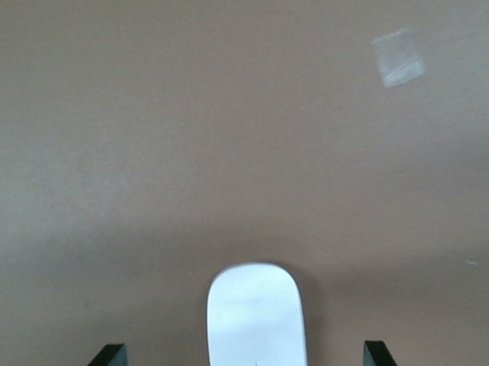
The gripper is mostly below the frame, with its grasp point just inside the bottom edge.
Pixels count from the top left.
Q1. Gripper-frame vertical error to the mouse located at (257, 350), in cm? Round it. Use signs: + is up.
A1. -4

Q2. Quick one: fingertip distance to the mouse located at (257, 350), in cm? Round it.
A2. 9

